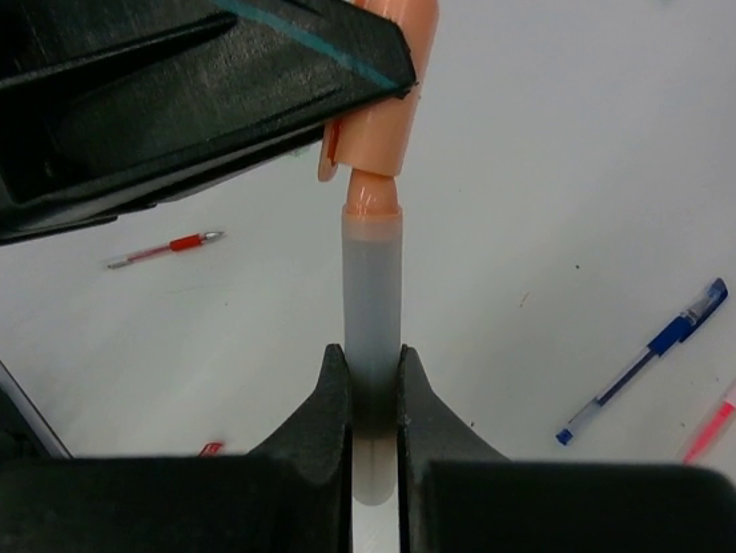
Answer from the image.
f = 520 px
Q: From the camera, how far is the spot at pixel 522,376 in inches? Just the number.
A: 13.6
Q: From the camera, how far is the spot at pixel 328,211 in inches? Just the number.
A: 18.4
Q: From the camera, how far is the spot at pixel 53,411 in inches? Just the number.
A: 17.8
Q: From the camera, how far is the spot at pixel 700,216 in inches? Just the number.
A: 14.2
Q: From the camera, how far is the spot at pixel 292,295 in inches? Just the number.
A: 17.1
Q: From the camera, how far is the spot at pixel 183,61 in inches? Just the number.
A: 4.0
